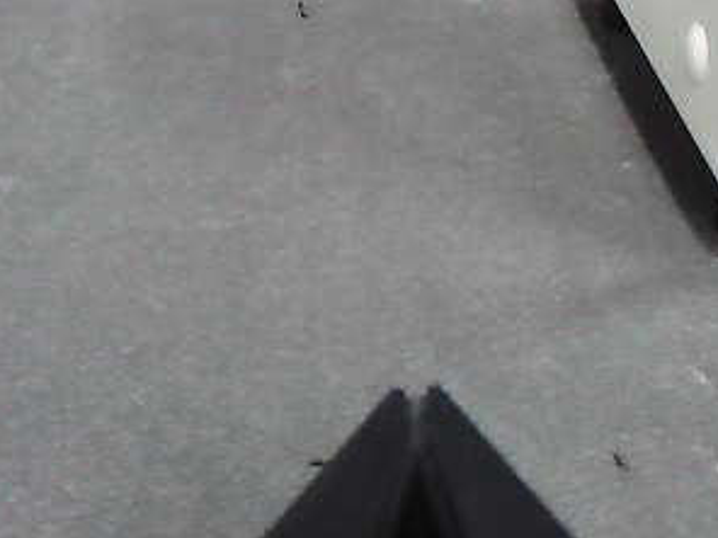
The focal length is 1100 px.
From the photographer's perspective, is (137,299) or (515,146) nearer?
(137,299)

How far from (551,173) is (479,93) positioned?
0.056 metres

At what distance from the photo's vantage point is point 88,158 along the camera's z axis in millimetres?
372

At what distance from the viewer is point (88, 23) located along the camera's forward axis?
448 mm

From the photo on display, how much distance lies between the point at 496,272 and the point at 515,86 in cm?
11.4

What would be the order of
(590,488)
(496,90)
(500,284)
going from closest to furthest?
(590,488)
(500,284)
(496,90)

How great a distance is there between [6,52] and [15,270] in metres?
0.137

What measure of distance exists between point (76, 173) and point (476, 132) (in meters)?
0.138

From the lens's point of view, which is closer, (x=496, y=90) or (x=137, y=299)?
(x=137, y=299)

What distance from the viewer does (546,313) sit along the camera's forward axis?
31.6cm

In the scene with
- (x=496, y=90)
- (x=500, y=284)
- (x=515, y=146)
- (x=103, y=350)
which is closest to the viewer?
(x=103, y=350)

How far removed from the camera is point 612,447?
278 mm

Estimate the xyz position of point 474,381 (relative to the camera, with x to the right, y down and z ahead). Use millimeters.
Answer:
(31, 30, 295)

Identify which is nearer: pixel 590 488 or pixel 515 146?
pixel 590 488

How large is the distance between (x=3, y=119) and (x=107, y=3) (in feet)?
0.312

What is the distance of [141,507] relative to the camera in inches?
10.34

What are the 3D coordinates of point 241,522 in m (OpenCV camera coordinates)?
(-0.026, 0.057, 0.260)

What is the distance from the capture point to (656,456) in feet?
0.903

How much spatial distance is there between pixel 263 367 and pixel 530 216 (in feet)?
0.344

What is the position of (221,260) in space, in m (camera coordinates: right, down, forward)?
(-0.041, -0.003, 0.332)

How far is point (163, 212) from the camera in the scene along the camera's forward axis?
35.0cm

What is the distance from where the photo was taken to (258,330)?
30.9 centimetres

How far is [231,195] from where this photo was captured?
0.358 meters
